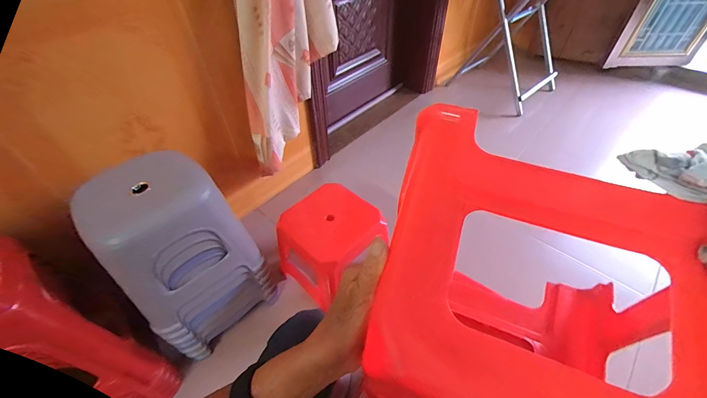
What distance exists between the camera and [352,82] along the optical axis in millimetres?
1642

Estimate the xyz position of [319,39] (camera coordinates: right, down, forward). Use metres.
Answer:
(-0.110, -0.521, 1.004)

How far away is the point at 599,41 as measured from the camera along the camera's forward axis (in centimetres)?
185.1

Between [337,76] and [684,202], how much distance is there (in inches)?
56.72

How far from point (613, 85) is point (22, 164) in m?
2.76

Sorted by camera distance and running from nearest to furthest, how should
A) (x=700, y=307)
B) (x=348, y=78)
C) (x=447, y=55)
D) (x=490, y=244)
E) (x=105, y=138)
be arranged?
(x=700, y=307)
(x=490, y=244)
(x=105, y=138)
(x=348, y=78)
(x=447, y=55)

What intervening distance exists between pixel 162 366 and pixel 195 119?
2.259 ft

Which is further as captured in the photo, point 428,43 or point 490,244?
point 428,43

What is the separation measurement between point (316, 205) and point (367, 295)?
753 mm

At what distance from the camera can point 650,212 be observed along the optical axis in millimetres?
251

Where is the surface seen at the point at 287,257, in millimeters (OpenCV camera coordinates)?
(-219, 195, 1025)

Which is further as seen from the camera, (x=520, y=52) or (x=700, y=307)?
(x=520, y=52)

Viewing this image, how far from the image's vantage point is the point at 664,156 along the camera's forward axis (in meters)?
0.26

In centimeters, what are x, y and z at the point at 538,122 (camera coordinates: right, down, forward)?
(107.8, -44.8, 179.9)

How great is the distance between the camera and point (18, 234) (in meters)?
0.60

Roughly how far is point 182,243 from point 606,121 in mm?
2395

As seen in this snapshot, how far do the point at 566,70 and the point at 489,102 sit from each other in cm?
48.0

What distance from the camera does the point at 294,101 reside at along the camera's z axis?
1062mm

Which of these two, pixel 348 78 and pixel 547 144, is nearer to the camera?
pixel 348 78

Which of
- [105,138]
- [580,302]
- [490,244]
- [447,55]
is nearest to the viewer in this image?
[580,302]

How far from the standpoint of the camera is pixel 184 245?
63.4 centimetres

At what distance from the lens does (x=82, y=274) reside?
683 mm

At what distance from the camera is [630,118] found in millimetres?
1879
